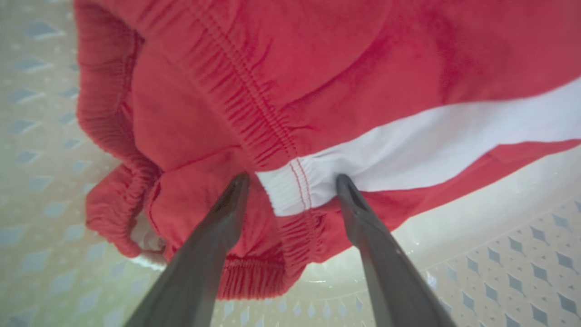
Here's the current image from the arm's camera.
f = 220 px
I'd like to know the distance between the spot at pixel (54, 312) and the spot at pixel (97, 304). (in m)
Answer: 0.017 m.
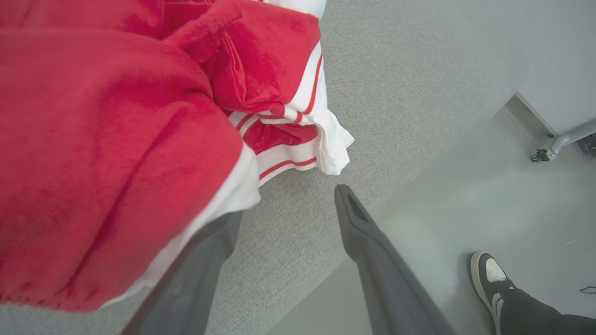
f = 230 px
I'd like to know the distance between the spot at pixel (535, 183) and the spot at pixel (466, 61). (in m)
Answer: 0.912 m.
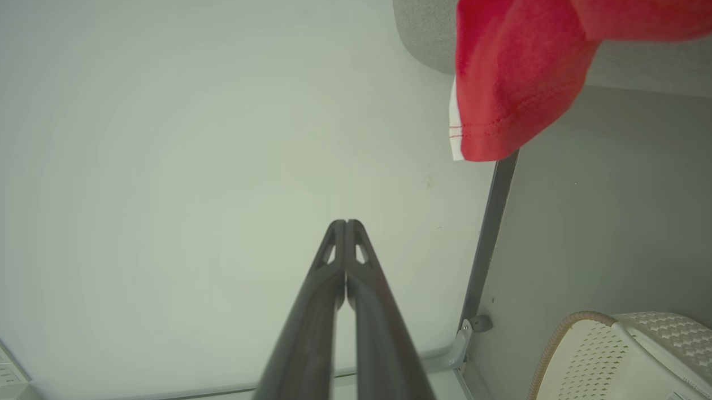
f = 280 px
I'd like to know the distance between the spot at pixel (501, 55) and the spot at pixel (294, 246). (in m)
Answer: 0.613 m.
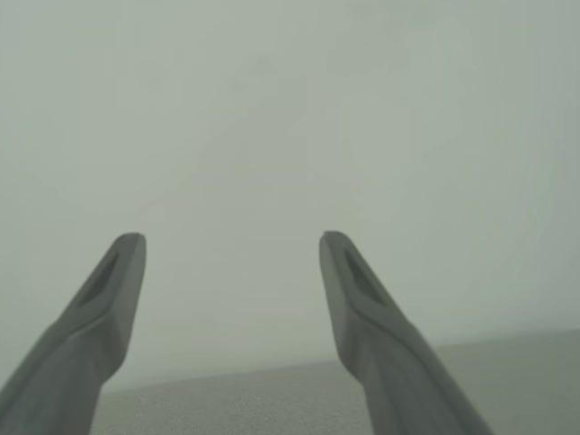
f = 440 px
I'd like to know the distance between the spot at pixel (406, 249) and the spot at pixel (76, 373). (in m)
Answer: 0.597 m.
